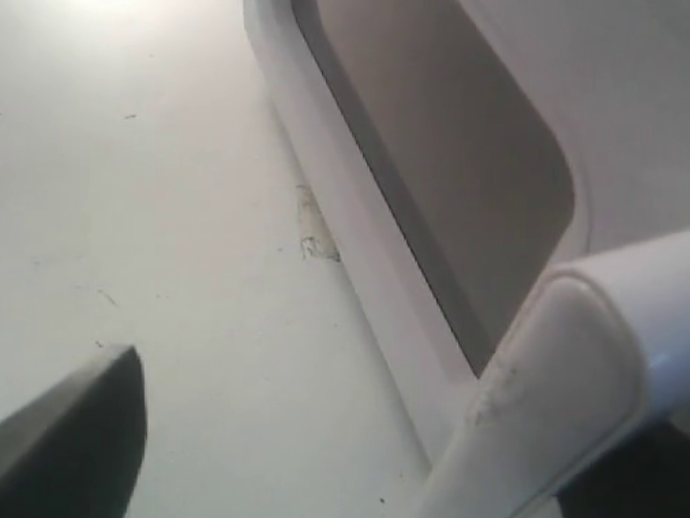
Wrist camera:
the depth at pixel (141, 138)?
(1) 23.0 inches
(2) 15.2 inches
2
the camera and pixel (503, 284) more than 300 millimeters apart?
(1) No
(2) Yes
1
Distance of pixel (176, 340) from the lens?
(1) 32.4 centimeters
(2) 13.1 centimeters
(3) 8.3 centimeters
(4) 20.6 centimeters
1
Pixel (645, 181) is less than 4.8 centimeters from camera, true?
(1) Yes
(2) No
2
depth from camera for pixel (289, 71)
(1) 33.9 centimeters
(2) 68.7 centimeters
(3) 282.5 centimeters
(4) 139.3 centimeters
1
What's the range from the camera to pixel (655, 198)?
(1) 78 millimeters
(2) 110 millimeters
2
